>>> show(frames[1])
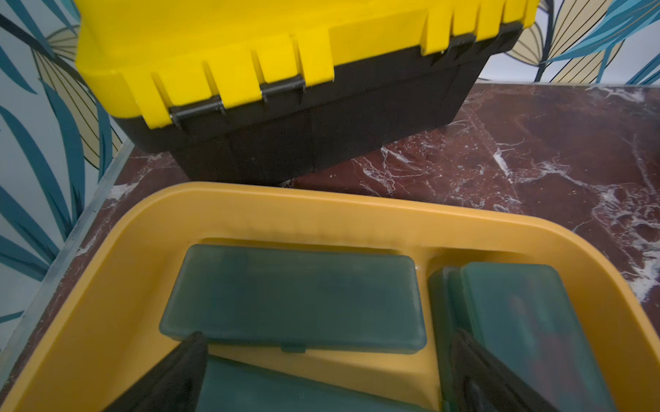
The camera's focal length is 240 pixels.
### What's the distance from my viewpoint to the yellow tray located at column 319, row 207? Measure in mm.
Its depth is about 194 millimetres.

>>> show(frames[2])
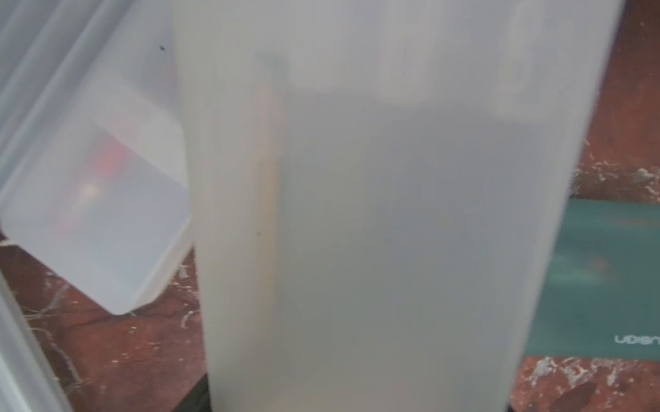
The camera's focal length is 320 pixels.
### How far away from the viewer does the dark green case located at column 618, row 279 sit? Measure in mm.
The depth is 143 millimetres.

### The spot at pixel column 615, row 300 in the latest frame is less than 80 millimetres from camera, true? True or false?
false

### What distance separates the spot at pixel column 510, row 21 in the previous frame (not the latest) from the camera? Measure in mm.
210 millimetres or so.

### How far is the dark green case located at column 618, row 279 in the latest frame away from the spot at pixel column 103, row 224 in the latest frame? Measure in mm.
It comes to 236 millimetres.

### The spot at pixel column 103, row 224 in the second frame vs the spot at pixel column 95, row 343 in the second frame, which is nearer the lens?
The spot at pixel column 103, row 224 in the second frame is closest.

